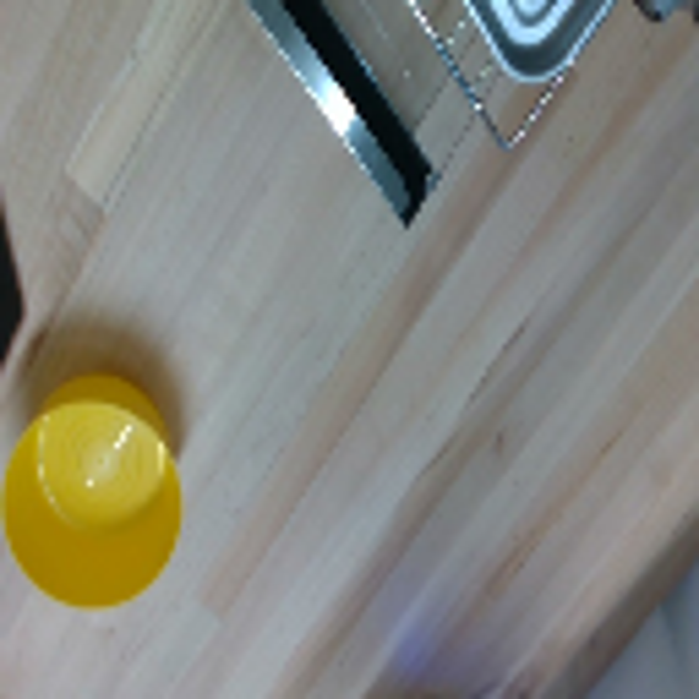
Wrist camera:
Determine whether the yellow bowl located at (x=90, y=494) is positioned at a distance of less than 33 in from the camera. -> yes
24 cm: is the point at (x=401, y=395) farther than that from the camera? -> yes
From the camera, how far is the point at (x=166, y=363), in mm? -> 469
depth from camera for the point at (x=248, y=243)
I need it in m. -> 0.450
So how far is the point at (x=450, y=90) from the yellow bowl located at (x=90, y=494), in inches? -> 13.0
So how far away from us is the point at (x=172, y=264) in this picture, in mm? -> 445
